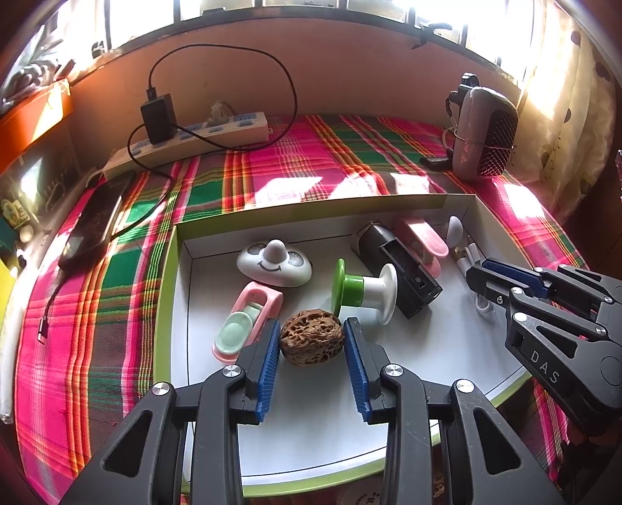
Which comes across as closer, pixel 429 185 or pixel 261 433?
pixel 261 433

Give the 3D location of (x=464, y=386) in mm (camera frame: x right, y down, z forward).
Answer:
(54, 43, 63)

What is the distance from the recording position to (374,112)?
1.281ft

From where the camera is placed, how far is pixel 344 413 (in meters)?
0.103

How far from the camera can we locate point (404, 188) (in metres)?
0.225

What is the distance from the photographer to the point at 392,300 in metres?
0.111

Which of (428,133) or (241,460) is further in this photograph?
(428,133)

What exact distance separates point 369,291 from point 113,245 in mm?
222

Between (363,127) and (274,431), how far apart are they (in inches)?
16.02

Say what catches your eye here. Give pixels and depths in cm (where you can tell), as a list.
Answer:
- white tray (408, 361)
- pink clip (422, 245): 14.7 cm
- brown walnut (312, 342): 10.3 cm
- power strip (187, 142): 25.2 cm
- pink-and-mint holder (249, 319): 11.0 cm

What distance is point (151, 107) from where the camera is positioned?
212 millimetres

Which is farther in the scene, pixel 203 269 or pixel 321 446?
pixel 203 269

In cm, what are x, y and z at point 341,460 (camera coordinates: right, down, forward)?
(1.5, 9.5, 8.7)

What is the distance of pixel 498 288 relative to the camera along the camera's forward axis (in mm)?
117

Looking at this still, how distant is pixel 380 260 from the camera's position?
14.1cm

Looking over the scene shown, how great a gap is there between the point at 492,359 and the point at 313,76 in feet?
1.489

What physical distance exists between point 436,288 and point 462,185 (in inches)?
8.07

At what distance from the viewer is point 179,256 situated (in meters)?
0.132
